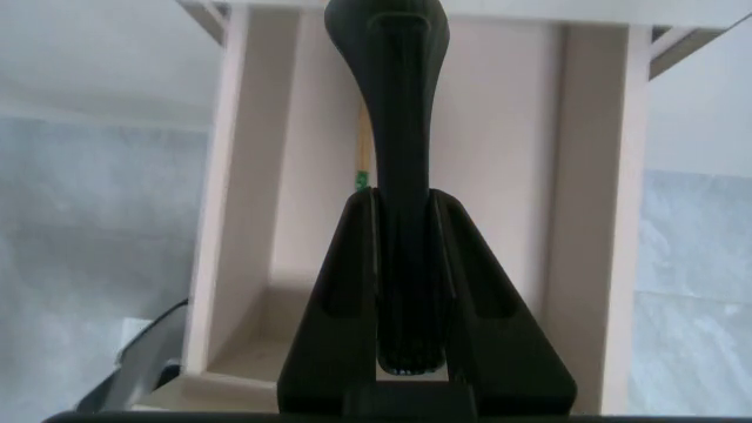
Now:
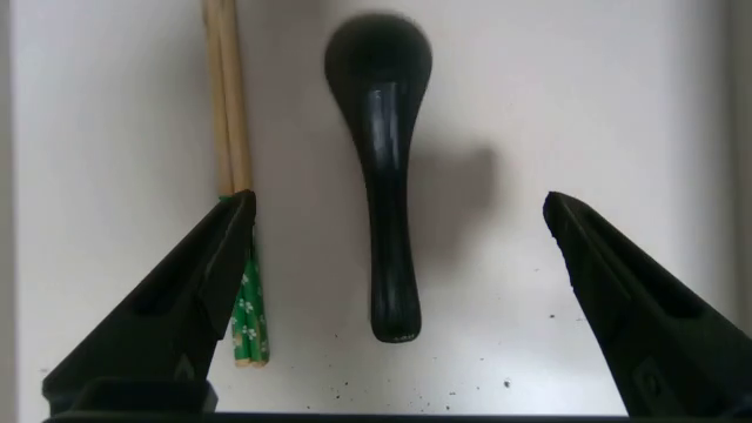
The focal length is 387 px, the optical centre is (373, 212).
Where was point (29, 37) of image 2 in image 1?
[299, 110]
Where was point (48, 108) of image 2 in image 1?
[300, 136]
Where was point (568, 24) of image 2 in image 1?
[497, 126]
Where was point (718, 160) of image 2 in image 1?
[549, 185]
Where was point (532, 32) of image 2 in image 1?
[482, 128]
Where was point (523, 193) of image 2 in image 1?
[471, 188]
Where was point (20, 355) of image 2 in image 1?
[278, 223]
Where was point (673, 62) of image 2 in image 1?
[537, 145]
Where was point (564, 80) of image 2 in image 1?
[493, 147]
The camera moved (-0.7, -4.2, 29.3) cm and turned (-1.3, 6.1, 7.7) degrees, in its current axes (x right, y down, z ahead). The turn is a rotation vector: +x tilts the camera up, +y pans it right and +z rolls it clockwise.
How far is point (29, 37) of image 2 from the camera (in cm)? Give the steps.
Same point in image 1: (299, 110)
Lens distortion: small
With the camera's turn undone = (299, 110) rotated by (1.3, -6.1, -7.7) degrees = (241, 112)
Shift in x = 241 − 29 = 212 px
Pixels from centre = 241 − 373 = -132 px
Depth = (focal length × move right − pixels from centre × move ahead) ÷ shift = (387 × (-0.7) − (-132) × 29.3) ÷ 212 = (-270.9 − (-3867.6)) ÷ 212 = 3596.7 ÷ 212 = 17.0 cm
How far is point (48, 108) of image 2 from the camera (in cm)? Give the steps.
Same point in image 1: (300, 136)
Lens distortion: small
With the camera's turn undone = (300, 136) rotated by (1.3, -6.1, -7.7) degrees = (245, 138)
Shift in x = 245 − 48 = 197 px
Pixels from centre = 245 − 373 = -128 px
Depth = (focal length × move right − pixels from centre × move ahead) ÷ shift = (387 × (-0.7) − (-128) × 29.3) ÷ 197 = (-270.9 − (-3750.4)) ÷ 197 = 3479.5 ÷ 197 = 17.7 cm
